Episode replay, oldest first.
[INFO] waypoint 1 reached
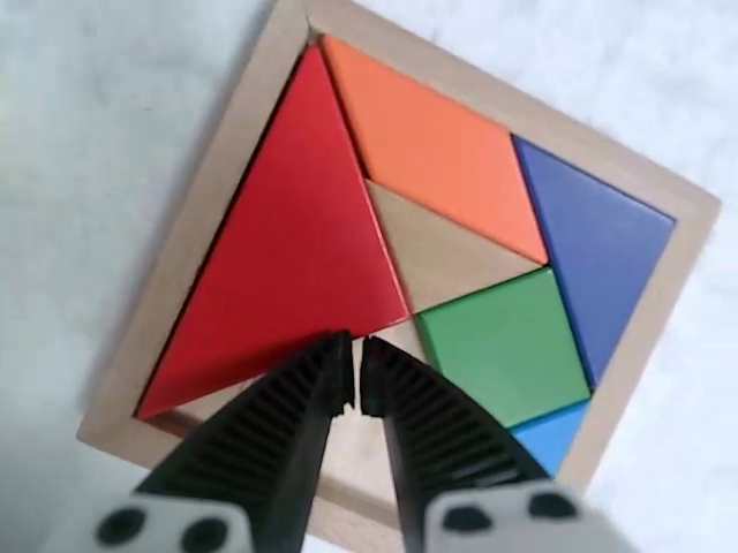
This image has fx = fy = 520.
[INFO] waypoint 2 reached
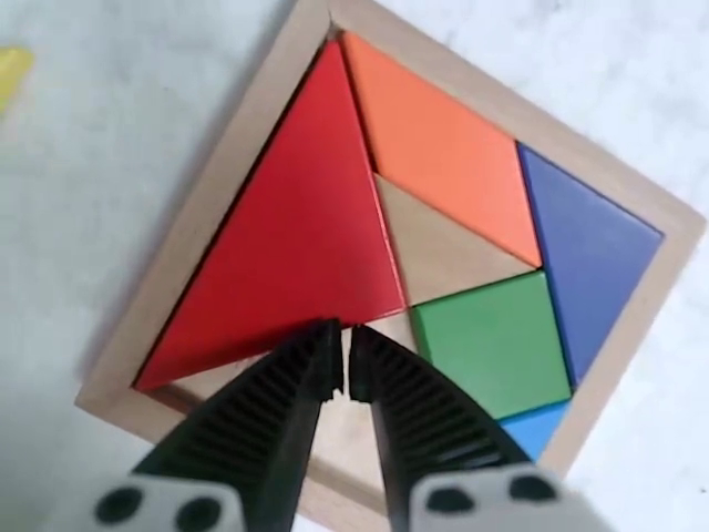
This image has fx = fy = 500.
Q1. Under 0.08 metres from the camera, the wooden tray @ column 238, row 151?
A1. no

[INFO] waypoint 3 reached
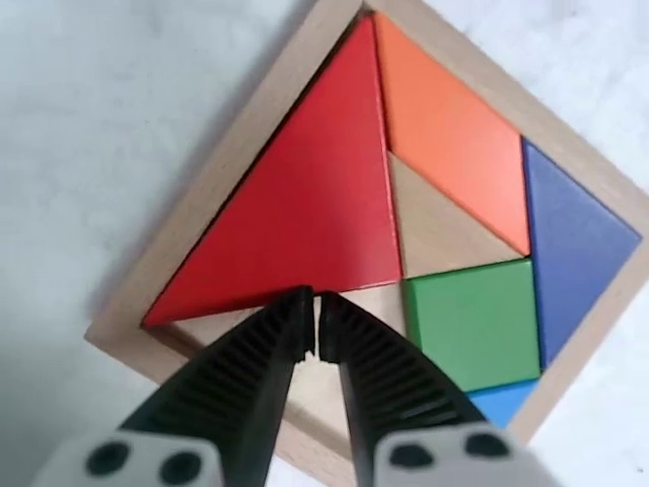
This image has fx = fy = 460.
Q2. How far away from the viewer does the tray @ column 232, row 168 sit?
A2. The camera's distance to the tray @ column 232, row 168 comes out to 0.117 metres.

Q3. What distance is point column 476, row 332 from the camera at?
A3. The camera sees point column 476, row 332 at a depth of 0.128 metres.

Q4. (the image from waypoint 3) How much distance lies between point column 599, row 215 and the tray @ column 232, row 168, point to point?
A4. Point column 599, row 215 and the tray @ column 232, row 168 are 0.101 metres apart.

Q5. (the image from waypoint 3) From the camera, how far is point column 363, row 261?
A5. From the look of it, point column 363, row 261 is 0.123 metres from the camera.

